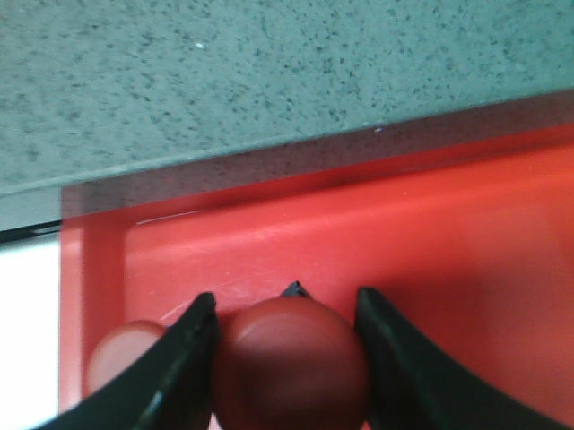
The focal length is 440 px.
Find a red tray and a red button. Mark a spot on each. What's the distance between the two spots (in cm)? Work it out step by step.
Red tray: at (430, 243), depth ≈ 24.5 cm
Red button: at (291, 363), depth ≈ 9.3 cm
Offset across the image ≈ 7.9 cm
Depth offset = 24.5 − 9.3 = 15.2 cm
Straight-line distance = √(offset across the image² + depth offset²) = √(7.9² + 15.2²) = 17.1 cm
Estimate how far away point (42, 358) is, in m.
0.250
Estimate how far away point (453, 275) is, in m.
0.238
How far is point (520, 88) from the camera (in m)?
0.174
